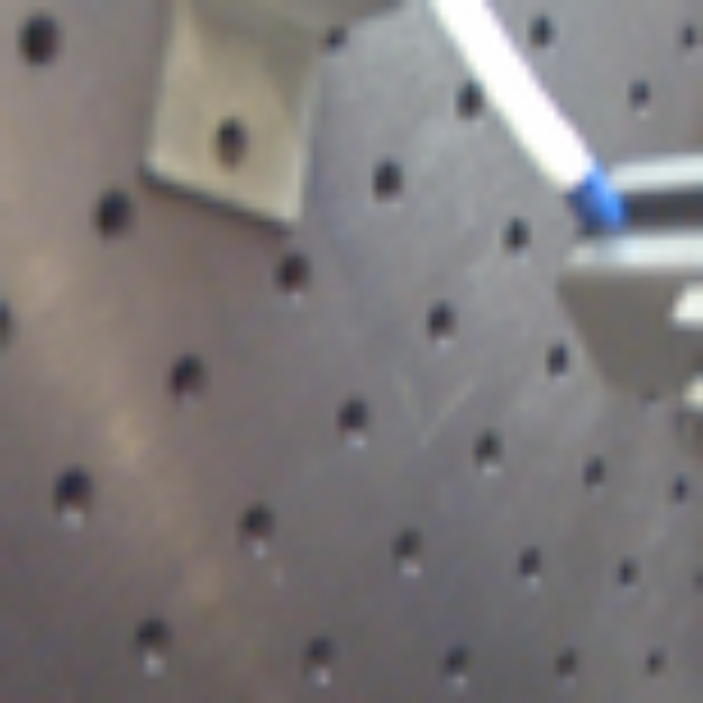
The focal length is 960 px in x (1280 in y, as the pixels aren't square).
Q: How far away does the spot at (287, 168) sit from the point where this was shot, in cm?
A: 16 cm.
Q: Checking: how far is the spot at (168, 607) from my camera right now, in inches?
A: That's 6 in.
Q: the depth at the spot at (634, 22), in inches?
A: I'd say 8 in.
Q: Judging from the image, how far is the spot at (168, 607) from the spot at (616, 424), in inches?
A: I'd say 4 in.
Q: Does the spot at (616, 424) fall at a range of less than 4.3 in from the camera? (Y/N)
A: N
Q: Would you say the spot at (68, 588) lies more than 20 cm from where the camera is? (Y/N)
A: N
